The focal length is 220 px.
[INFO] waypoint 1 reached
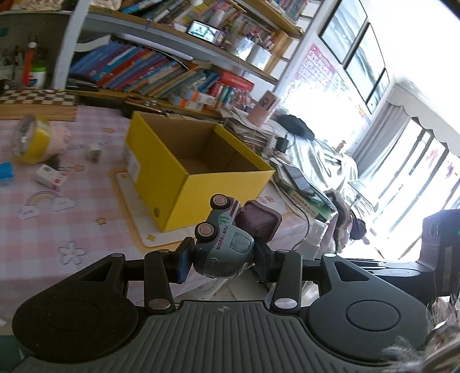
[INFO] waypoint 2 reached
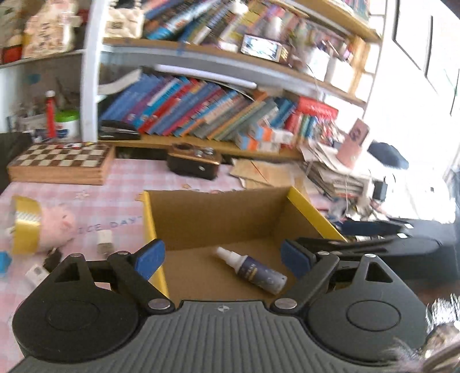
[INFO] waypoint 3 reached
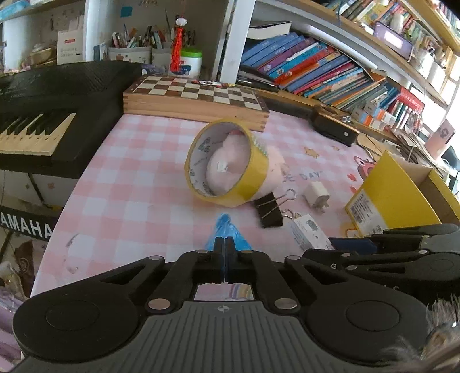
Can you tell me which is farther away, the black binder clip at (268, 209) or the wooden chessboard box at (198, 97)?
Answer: The wooden chessboard box, I'd say.
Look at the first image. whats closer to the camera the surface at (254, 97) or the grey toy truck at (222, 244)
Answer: The grey toy truck at (222, 244) is in front.
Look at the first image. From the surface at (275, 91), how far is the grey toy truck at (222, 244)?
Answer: Looks like 102.9 centimetres.
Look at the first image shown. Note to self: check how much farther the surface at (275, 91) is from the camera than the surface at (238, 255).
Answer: Just about 84.4 centimetres.
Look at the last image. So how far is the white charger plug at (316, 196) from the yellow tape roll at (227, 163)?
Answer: About 14.5 centimetres.
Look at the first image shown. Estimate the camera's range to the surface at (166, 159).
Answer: Close to 30.2 centimetres.
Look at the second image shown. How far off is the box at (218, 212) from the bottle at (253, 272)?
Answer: They're about 9.9 centimetres apart.
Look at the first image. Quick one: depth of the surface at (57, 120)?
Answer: It's 42.0 centimetres away.
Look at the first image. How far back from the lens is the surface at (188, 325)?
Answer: Approximately 5.1 centimetres.
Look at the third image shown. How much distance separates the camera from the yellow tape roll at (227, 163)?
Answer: Close to 20.5 centimetres.
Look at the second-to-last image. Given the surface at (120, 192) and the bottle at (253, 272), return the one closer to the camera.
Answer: Should be the bottle at (253, 272).
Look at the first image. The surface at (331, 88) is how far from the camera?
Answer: About 166.1 centimetres.
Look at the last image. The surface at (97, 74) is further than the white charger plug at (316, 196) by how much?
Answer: Close to 10.3 centimetres.
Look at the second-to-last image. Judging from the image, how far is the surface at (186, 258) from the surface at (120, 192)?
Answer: approx 21.5 centimetres
